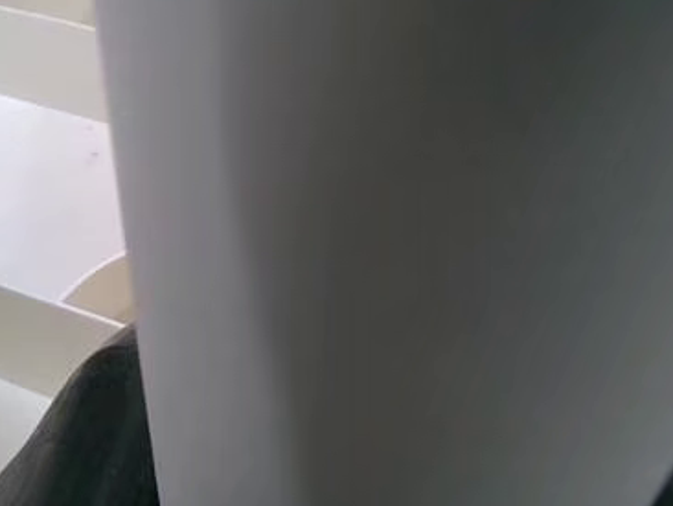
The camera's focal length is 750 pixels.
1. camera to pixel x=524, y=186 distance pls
Pixel x=524, y=186 sits about 5.4 cm away.
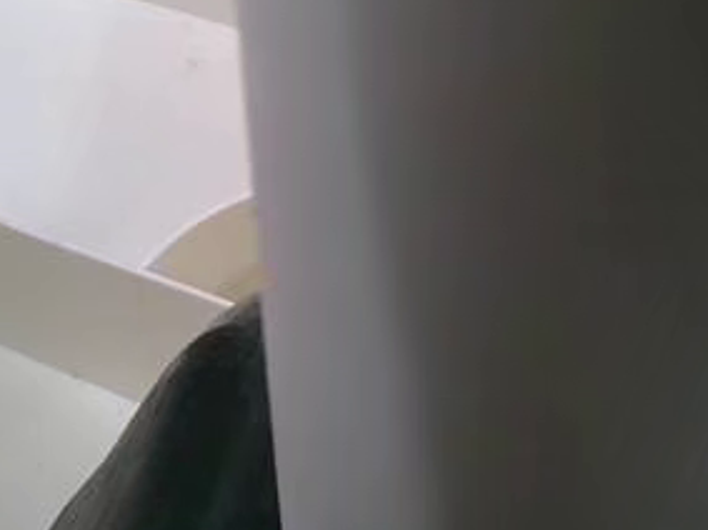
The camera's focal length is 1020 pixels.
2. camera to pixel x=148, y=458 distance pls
Pixel x=148, y=458 sits about 6.5 cm away.
